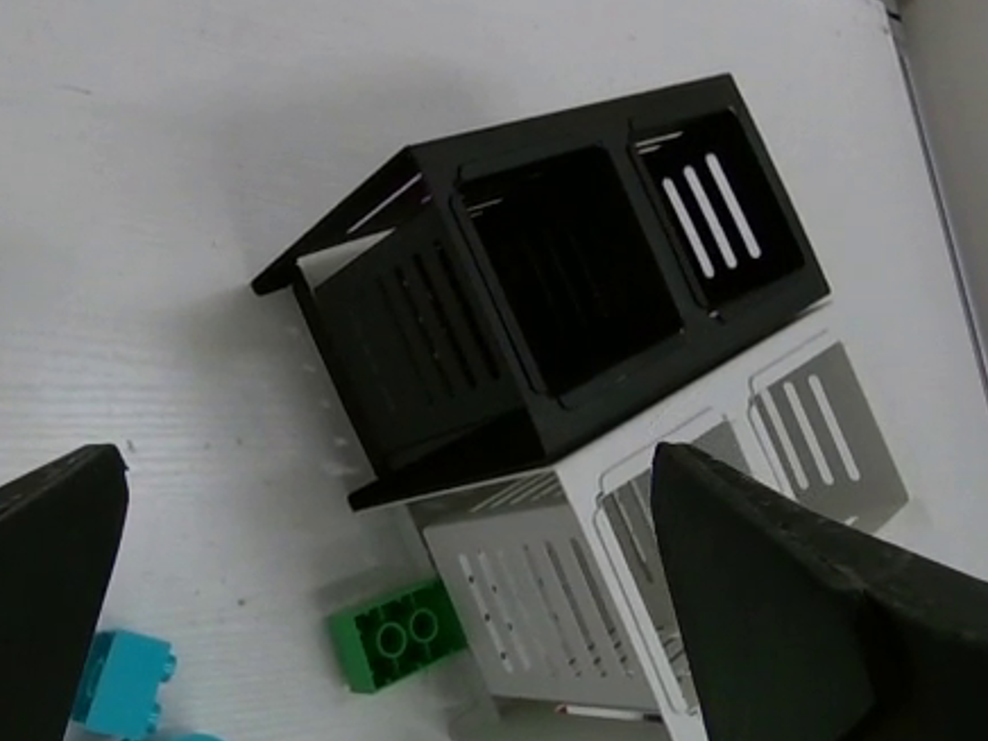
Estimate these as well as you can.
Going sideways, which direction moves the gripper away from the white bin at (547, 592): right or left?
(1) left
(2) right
1
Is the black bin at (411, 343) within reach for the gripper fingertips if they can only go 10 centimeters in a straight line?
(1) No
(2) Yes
1
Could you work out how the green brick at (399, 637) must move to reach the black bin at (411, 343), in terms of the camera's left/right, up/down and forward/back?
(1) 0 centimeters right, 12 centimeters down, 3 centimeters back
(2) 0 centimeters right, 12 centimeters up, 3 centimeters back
2
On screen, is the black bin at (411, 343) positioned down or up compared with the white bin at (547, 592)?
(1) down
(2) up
2
